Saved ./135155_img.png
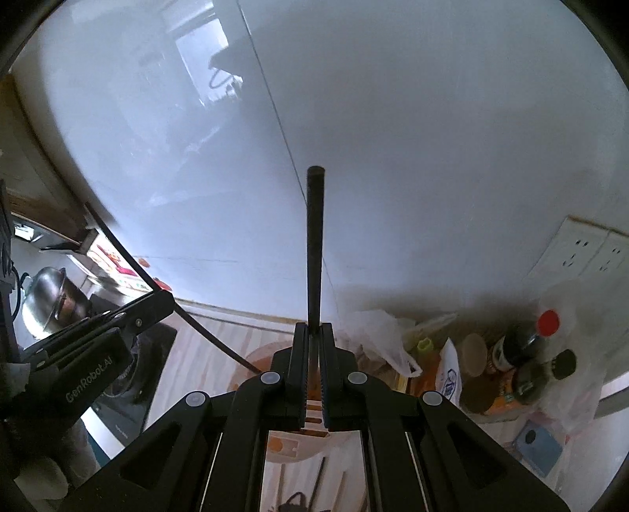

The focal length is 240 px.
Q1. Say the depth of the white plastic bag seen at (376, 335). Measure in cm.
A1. Approximately 28.5 centimeters.

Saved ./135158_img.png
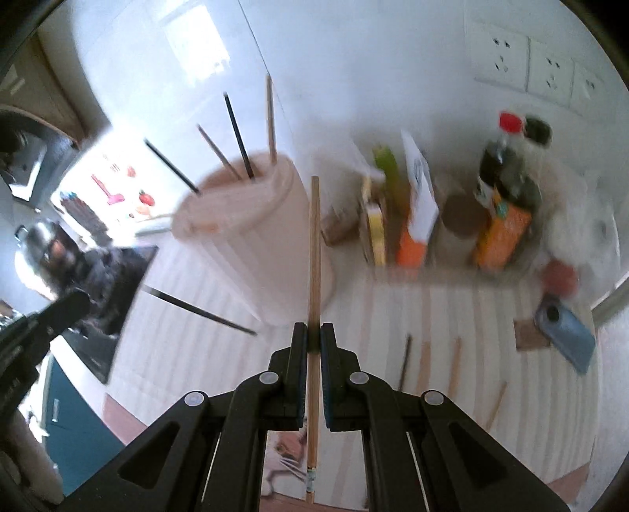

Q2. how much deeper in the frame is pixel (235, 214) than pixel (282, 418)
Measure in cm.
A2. 14.4 centimeters farther.

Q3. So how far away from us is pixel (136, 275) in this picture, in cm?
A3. About 46.7 centimeters from the camera.

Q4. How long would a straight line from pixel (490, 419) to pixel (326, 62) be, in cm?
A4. approx 49.2 centimeters

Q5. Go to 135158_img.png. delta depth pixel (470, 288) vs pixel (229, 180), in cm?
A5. Roughly 6.1 centimeters.

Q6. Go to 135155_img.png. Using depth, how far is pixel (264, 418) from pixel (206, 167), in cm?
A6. Around 24.7 centimeters, point to point.

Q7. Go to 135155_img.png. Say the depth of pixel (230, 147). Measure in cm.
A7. Looks like 20.0 centimeters.

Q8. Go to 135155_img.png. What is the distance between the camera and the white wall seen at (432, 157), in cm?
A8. The depth is 17.0 centimeters.

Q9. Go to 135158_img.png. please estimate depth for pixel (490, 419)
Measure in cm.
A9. It's roughly 21.5 centimeters from the lens.

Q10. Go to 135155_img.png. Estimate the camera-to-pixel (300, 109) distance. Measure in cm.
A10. The depth is 16.3 centimeters.

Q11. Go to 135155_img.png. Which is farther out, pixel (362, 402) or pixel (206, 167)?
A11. Farther: pixel (206, 167)

